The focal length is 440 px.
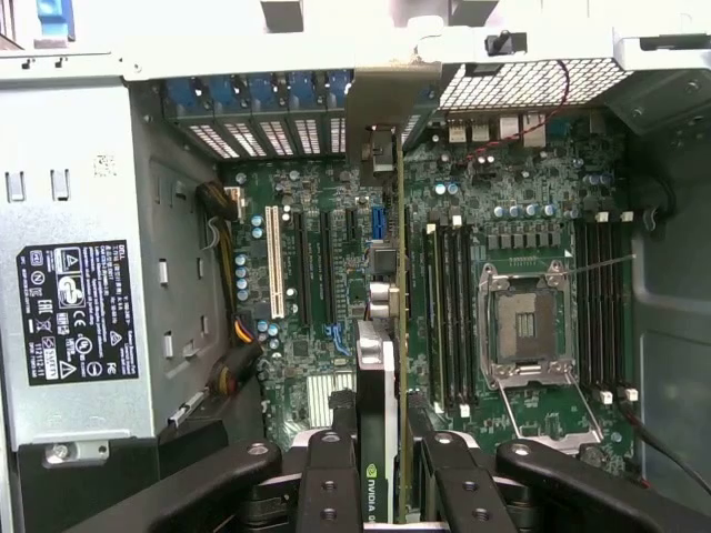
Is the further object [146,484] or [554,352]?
[554,352]

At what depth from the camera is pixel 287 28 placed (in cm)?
34.9

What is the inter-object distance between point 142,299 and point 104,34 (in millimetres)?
274

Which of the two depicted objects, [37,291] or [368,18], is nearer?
[37,291]

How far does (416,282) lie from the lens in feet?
1.149

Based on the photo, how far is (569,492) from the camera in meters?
0.087

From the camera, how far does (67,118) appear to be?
0.196m

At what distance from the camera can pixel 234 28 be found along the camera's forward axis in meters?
0.356

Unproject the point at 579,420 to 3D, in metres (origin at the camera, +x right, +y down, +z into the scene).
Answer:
(0.187, 0.123, 0.360)

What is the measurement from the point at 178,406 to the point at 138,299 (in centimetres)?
6.9

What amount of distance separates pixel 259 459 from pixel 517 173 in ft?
1.052

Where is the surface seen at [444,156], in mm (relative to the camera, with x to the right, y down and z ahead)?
(71, -92, 345)

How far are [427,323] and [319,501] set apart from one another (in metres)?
0.281

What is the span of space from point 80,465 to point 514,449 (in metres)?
0.200

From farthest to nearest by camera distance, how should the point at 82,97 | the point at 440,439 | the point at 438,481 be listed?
the point at 82,97 → the point at 440,439 → the point at 438,481

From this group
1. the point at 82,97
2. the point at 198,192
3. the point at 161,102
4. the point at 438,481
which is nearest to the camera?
the point at 438,481

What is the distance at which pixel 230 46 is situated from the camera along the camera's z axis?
193 millimetres

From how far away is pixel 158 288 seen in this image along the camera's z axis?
0.723 feet

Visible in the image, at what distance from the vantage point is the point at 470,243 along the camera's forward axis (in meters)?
0.351

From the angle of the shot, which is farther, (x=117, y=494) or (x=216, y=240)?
(x=216, y=240)

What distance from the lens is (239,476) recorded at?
0.089 meters

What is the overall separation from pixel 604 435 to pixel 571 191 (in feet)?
0.673

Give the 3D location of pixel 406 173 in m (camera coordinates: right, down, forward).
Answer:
(0.041, -0.078, 0.348)
